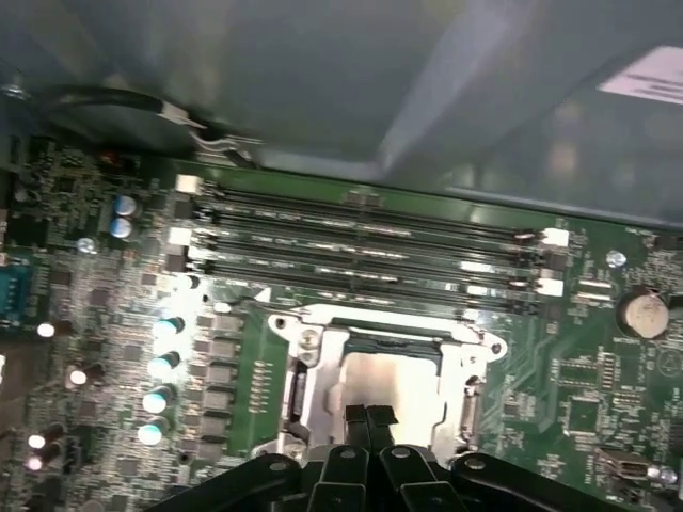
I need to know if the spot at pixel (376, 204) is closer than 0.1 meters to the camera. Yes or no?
no
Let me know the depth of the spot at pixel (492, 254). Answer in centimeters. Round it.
Around 18 centimeters.
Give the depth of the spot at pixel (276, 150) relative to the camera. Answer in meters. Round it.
Approximately 0.17 meters.
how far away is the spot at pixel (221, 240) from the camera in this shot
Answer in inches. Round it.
Estimated at 7 inches.
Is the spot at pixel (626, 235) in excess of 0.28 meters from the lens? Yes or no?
no
